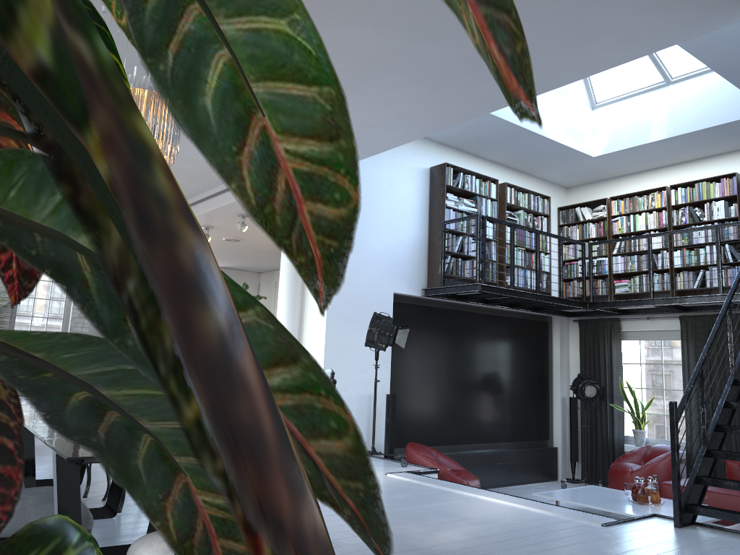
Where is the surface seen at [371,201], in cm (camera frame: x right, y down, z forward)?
(1, -60, 775)

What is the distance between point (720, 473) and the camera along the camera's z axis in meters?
7.93

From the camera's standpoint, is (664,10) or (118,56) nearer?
(118,56)

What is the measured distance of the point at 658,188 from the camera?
889cm

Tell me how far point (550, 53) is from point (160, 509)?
446cm

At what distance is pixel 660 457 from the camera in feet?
25.9

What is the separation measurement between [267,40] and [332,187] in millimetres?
206

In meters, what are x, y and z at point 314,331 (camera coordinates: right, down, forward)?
(-0.63, 0.90, 7.28)

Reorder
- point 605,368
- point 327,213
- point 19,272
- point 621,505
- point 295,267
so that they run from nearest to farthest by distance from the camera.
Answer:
point 327,213, point 295,267, point 19,272, point 621,505, point 605,368

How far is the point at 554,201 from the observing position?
399 inches

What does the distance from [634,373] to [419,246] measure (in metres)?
3.81

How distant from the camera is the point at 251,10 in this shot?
0.80 metres

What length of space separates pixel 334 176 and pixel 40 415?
1.86 feet

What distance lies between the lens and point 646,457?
27.1 feet

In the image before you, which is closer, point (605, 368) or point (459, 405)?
point (459, 405)

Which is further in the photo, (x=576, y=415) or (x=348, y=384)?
(x=576, y=415)

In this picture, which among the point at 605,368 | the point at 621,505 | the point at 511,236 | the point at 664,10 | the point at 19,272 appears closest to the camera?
the point at 19,272

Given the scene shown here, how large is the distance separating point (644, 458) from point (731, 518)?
14.7 feet

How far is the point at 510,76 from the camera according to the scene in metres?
0.57

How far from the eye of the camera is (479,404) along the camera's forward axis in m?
8.70

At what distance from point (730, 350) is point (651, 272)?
3.06 metres

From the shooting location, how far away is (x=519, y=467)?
8.94 metres

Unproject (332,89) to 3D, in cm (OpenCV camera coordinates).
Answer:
(-5, -21, 81)
